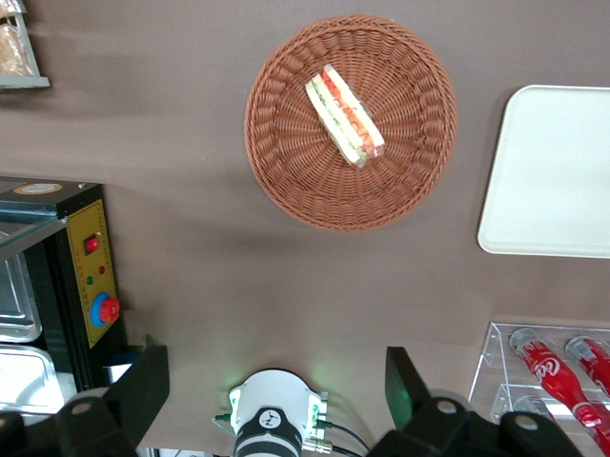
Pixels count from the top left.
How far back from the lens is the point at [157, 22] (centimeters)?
52.0cm or so.
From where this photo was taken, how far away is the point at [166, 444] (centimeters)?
About 84.0cm from the camera.
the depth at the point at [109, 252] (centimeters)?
About 64.0cm from the camera.
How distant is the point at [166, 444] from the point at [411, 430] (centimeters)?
That's roughly 93.2cm.
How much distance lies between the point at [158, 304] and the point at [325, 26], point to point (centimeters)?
approx 55.1cm
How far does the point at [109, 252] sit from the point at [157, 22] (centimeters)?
The distance is about 37.8cm.
